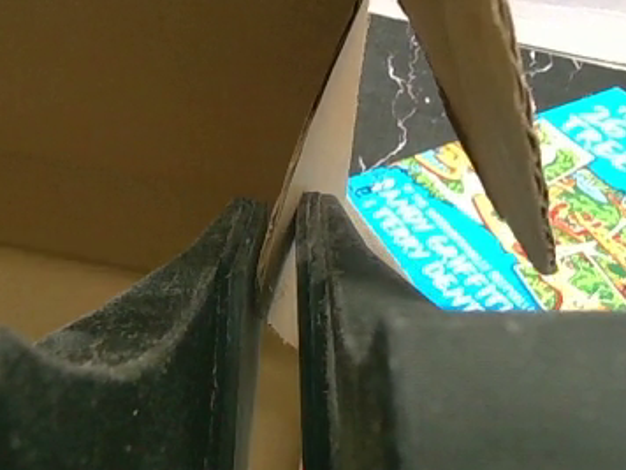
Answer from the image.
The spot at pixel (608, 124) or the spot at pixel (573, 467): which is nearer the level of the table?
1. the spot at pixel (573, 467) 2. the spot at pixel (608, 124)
2
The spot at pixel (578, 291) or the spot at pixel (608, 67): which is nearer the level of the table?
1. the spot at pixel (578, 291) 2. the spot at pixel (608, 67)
2
